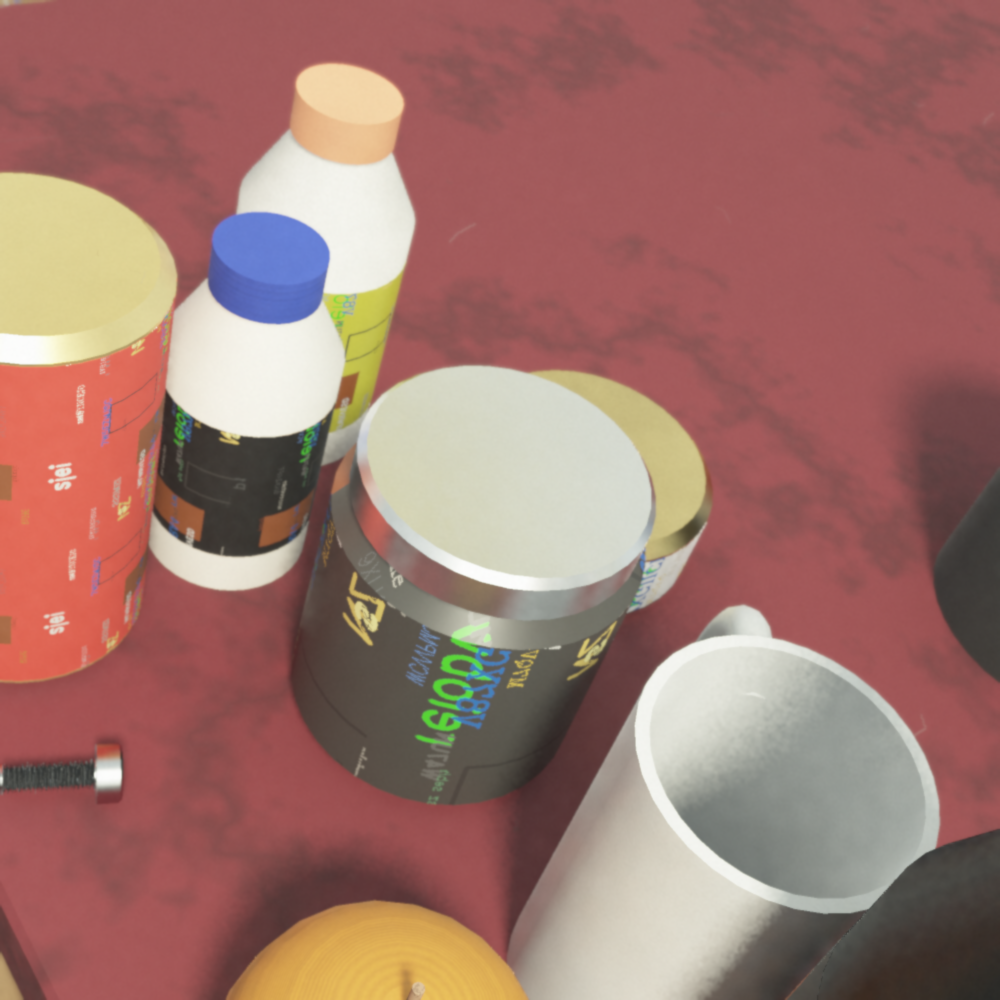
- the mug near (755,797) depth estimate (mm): 341
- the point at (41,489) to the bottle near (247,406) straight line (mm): 61
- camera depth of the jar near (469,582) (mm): 315
